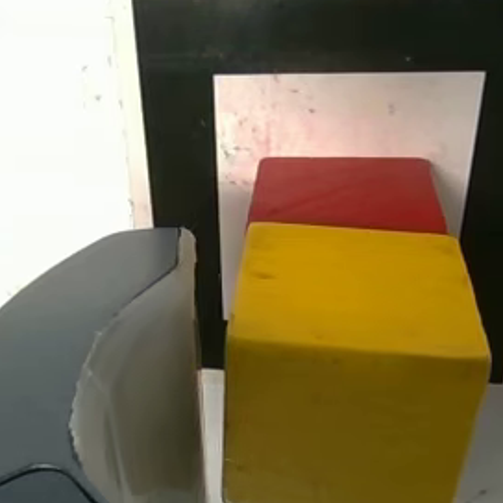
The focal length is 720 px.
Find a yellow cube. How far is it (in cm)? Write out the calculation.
Pixel: (357, 341)
Edges: (227, 366), (483, 387)
Size in pixels = sqrt((483 - 227)^2 + (387 - 366)^2) = 257 px
Physical size ≈ 4.0 cm
Distance from the camera = focal length * physical size / size in pixels = 720 * 4.0 / 257 = 11.2 cm
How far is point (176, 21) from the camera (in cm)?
16.5
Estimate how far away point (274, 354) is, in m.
0.11
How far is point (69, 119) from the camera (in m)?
0.18
